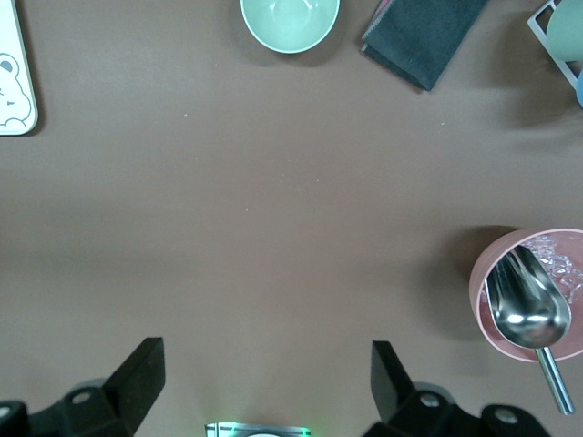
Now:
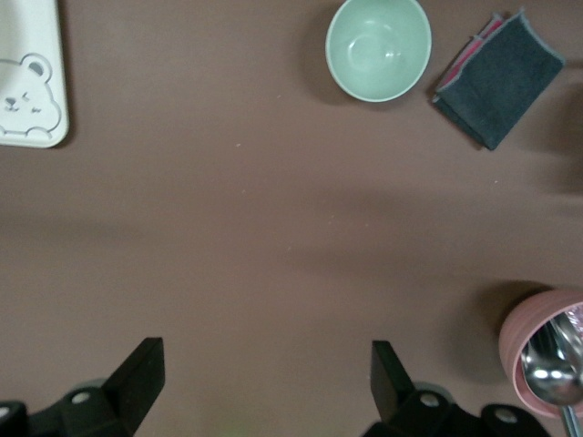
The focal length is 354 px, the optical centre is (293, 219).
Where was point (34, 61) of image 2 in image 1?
[4, 60]
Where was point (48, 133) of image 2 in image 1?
[22, 122]
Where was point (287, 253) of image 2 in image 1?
[245, 215]
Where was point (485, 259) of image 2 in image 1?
[446, 206]
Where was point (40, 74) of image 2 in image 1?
[10, 70]
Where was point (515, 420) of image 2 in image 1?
on the gripper
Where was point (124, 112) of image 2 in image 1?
[83, 96]
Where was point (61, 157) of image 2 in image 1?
[37, 142]
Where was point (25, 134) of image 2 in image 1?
[5, 124]
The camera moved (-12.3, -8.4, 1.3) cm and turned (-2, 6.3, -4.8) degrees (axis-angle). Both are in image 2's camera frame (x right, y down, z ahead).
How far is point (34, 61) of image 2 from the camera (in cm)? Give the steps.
Same point in image 1: (4, 60)
Lens distortion: small
With the camera's turn undone = (4, 60) rotated by (2, -6.3, 4.8) degrees = (-57, -1)
Shift in x = -57 - 34 = -91 px
Pixels from centre = -57 - 293 = -350 px
Depth = (focal length * move right - pixels from centre * move ahead) / shift = (354 * (-12.3) - (-350) * 1.3) / (-91) = (-4354.2 - (-455)) / (-91) = -3899.2 / (-91) = 42.8 cm
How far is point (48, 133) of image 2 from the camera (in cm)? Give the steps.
Same point in image 1: (22, 122)
Lens distortion: small
With the camera's turn undone = (22, 122) rotated by (2, -6.3, 4.8) degrees = (-39, 72)
Shift in x = -39 - 48 = -87 px
Pixels from centre = -39 - 293 = -332 px
Depth = (focal length * move right - pixels from centre * move ahead) / shift = (354 * (-12.3) - (-332) * 1.3) / (-87) = (-4354.2 - (-431.6)) / (-87) = -3922.6 / (-87) = 45.1 cm
